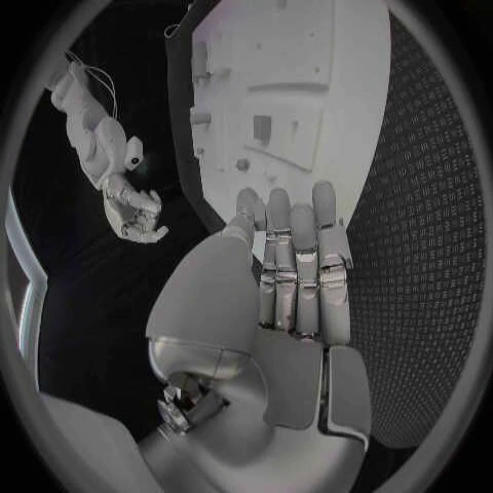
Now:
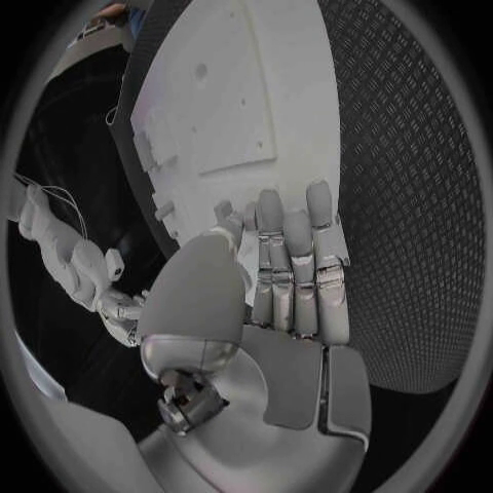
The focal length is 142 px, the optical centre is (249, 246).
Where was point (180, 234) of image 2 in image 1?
[205, 153]
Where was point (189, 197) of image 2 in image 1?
[229, 112]
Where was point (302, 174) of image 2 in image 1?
[348, 110]
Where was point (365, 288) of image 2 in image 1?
[378, 267]
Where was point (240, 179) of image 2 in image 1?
[288, 100]
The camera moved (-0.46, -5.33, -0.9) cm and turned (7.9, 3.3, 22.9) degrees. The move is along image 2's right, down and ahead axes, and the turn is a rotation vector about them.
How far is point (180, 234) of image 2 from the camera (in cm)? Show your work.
Match in image 1: (205, 153)
Lens distortion: too large to triangulate
Depth ≈ 29.9 cm
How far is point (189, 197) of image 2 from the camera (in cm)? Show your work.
Match in image 1: (229, 112)
Lens distortion: too large to triangulate
Depth ≈ 20.9 cm
